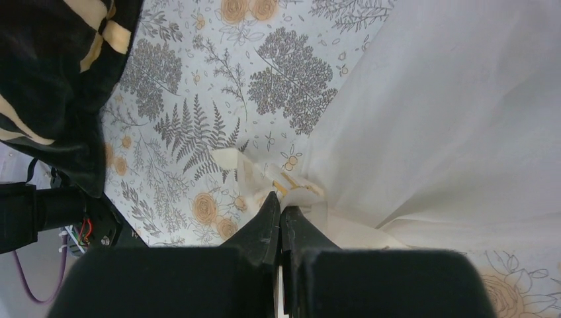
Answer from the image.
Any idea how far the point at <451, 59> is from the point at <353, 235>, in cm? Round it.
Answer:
Best guess: 16 centimetres.
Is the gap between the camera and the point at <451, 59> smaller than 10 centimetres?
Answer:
Nope.
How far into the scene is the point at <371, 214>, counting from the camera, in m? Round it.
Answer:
0.25 metres, roughly.
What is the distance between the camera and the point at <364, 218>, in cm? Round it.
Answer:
The point at <364, 218> sits about 25 centimetres away.
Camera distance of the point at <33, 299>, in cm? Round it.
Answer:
57 centimetres or so.
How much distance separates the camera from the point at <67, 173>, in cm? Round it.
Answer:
It's 43 centimetres away.
